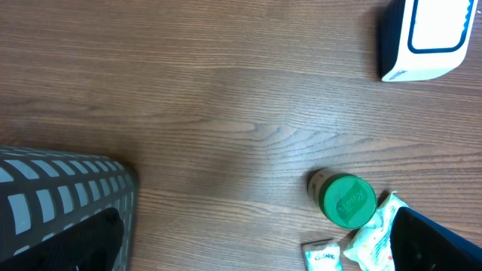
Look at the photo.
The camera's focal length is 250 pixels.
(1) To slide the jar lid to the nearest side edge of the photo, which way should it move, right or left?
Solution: Right.
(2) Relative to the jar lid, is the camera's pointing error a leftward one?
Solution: Yes.
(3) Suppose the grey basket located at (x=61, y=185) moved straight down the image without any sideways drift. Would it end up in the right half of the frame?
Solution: No.
